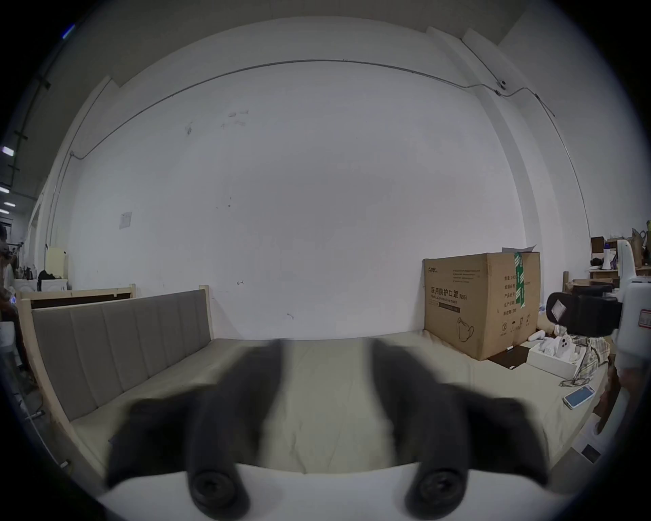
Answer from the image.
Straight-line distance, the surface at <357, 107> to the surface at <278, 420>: 2052 millimeters.
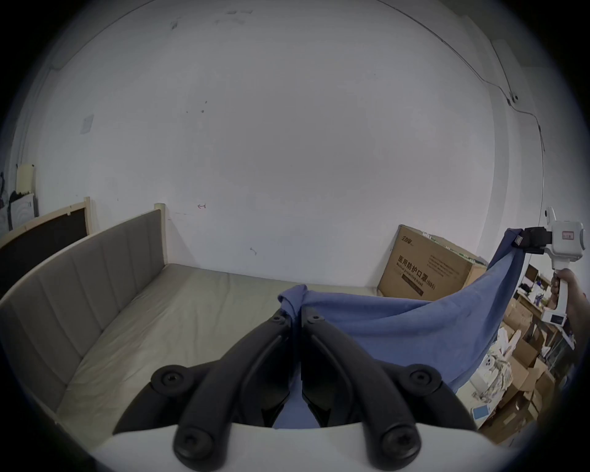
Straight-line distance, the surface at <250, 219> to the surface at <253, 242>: 136 millimeters.
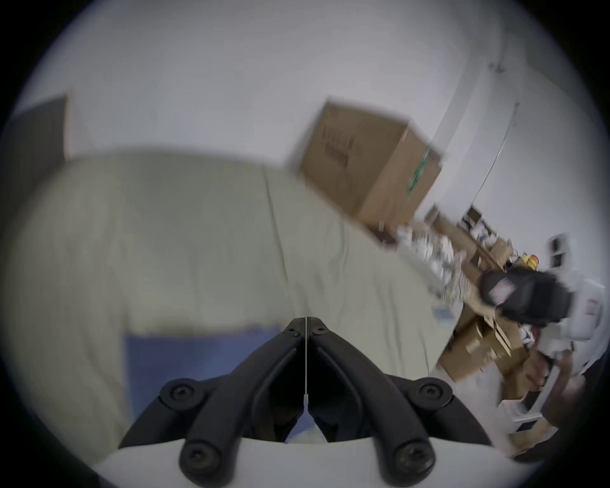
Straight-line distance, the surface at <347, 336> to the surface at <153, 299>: 336 millimeters.
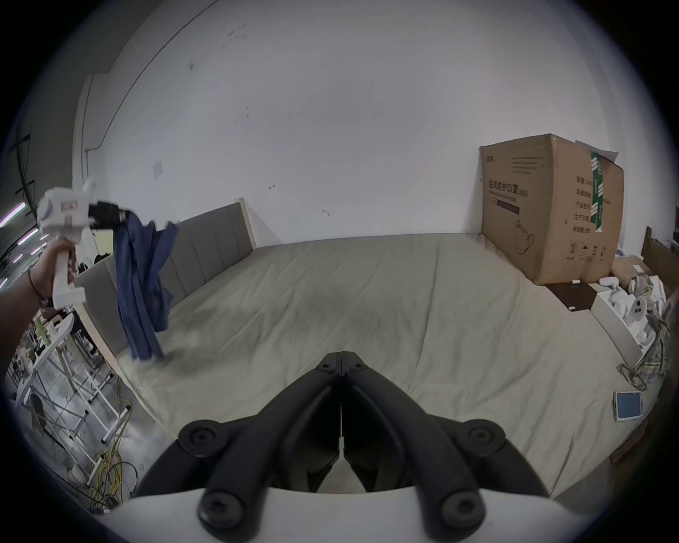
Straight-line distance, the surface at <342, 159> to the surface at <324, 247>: 509 millimeters.
